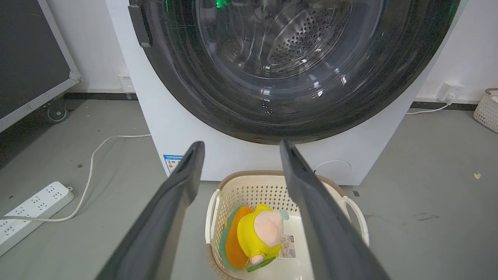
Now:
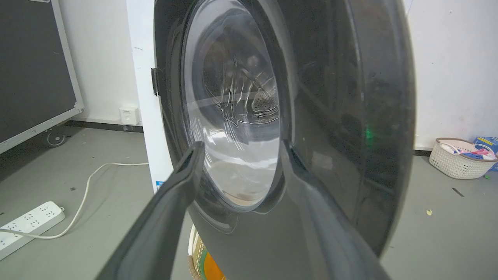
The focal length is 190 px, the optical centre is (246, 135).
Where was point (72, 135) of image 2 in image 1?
[74, 108]
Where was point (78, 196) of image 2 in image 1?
[85, 174]
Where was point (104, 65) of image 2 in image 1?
[91, 24]
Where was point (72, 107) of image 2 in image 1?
[67, 78]
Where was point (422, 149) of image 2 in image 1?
[466, 102]
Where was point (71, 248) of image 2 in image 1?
[82, 230]
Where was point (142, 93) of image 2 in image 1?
[124, 44]
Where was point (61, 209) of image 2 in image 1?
[69, 189]
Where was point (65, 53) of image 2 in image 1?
[45, 15]
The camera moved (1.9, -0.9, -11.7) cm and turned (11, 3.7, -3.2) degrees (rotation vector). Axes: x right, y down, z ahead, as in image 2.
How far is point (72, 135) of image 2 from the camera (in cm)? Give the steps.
In image 1: (74, 108)
Lens distortion: too large to triangulate
Depth by eye ≈ 108.2 cm
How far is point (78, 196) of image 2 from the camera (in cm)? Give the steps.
In image 1: (85, 174)
Lens distortion: too large to triangulate
Depth by eye ≈ 70.2 cm
